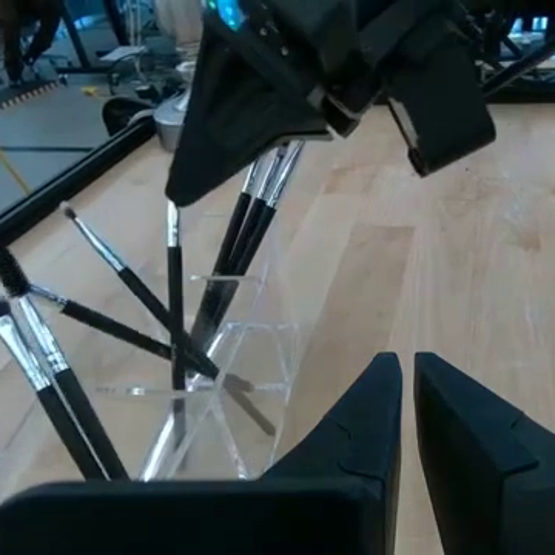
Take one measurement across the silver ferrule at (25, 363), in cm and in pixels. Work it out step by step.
Real span ≈ 3.0 cm
Opposite edges: (0, 318), (40, 389)
Span in the image = √((40 − 0)² + (389 − 318)²) = 81 px
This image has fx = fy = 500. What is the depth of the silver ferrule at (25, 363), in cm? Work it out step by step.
Distance = focal length × real span / span in the image = 500 × 3.0 / 81 = 18.5 cm
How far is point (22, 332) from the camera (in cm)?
17.8
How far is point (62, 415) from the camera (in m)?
0.176
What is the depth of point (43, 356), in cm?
17.8
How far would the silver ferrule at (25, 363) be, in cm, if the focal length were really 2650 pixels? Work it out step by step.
Distance = focal length × real span / span in the image = 2650 × 3.0 / 81 = 98.1 cm
